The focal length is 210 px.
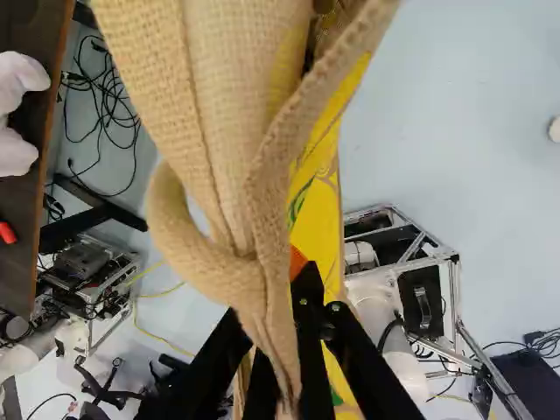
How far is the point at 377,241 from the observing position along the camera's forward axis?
2.765 feet

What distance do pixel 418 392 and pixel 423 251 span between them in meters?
0.420

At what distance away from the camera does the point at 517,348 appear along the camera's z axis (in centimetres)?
142.1

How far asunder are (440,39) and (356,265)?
1.019 metres

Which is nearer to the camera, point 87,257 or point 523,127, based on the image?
point 523,127

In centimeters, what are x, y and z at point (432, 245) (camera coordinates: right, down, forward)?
(48.1, 8.9, 69.0)

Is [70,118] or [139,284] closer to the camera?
[70,118]

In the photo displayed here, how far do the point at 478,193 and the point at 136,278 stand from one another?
2139 millimetres

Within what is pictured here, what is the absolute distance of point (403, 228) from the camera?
0.819 metres

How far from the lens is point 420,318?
70.6 cm

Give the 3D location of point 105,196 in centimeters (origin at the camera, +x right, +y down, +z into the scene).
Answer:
(-108.9, -13.2, 122.7)

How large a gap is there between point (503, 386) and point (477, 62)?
119.9 centimetres

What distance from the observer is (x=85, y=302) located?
0.973 meters

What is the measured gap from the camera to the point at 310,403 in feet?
0.260

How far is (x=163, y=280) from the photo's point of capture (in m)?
1.423

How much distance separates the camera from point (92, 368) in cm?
189.9

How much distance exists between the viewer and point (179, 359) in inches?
67.50

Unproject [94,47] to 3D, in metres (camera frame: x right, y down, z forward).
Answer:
(-0.921, -0.812, 0.943)

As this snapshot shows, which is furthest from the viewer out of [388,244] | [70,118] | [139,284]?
[139,284]

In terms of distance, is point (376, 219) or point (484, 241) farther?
point (484, 241)

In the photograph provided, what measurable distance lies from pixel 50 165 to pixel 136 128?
1.944 ft

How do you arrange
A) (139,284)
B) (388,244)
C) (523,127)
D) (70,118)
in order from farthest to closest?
(139,284) > (70,118) > (523,127) > (388,244)

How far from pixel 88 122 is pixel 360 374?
158.0cm
